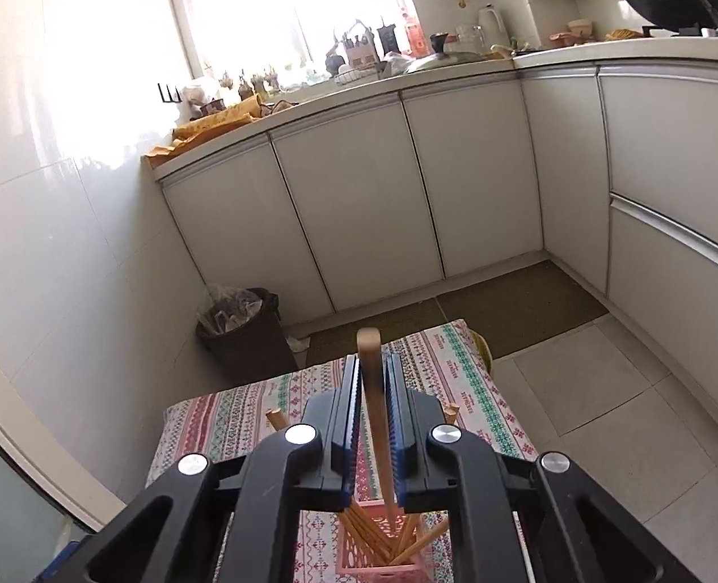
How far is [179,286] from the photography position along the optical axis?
37.67 inches

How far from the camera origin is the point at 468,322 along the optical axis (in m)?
1.07

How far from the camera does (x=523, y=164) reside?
0.99 metres

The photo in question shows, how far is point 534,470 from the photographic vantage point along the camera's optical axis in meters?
0.06

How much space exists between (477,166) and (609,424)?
2.694ft

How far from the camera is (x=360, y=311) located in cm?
122.5

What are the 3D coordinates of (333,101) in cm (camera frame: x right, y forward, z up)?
(-7.7, 87.8, 53.0)

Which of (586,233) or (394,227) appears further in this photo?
(394,227)

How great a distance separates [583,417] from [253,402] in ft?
2.32

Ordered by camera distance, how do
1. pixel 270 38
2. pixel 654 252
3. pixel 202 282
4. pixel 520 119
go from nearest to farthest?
pixel 654 252 < pixel 520 119 < pixel 202 282 < pixel 270 38

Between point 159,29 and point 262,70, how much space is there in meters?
0.54

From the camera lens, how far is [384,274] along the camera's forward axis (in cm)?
115.5

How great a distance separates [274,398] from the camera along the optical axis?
0.57 metres

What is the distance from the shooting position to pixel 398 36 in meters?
1.23

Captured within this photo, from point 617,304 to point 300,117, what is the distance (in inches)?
40.50

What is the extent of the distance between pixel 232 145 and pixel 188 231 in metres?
0.31

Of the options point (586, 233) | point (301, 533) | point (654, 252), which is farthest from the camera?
point (586, 233)

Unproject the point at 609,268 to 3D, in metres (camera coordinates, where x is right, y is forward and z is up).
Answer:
(0.674, 0.766, 0.057)

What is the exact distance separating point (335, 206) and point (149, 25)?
3.751ft

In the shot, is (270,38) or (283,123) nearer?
(283,123)

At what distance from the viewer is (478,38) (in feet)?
3.65

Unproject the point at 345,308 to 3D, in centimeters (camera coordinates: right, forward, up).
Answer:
(-4.6, 120.8, -6.0)

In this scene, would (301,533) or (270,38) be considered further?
(270,38)
